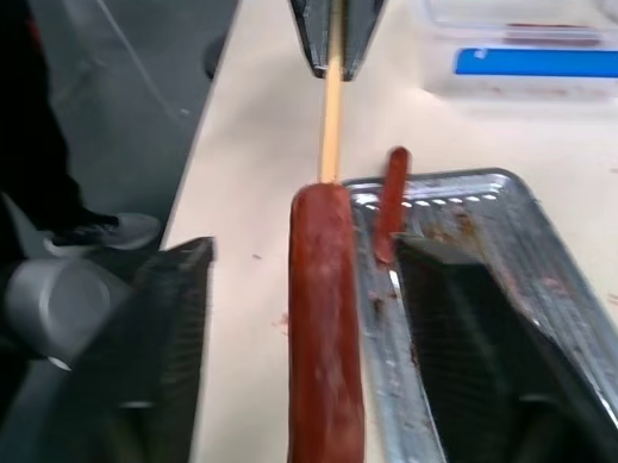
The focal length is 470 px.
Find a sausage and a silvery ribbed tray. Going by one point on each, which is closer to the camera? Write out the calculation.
Sausage: pixel (326, 419), depth ≈ 8.6 cm
Silvery ribbed tray: pixel (482, 211), depth ≈ 32.0 cm
Compare the depths: 8.6 < 32.0
Closer to the camera: sausage
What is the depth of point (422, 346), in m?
0.097
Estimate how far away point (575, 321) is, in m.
0.265
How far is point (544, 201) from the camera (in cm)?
33.0
